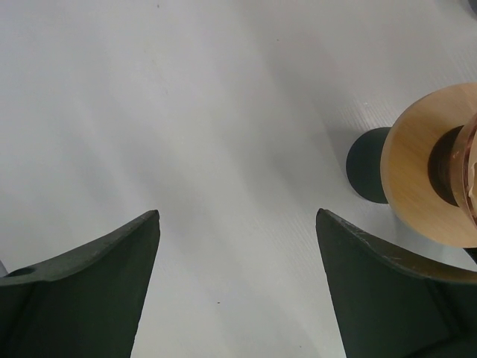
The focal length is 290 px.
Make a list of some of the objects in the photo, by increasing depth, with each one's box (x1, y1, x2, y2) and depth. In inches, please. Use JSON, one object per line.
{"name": "round wooden board", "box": [381, 83, 477, 248], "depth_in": 8.3}
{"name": "dark green cylinder", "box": [346, 128, 391, 204], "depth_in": 12.8}

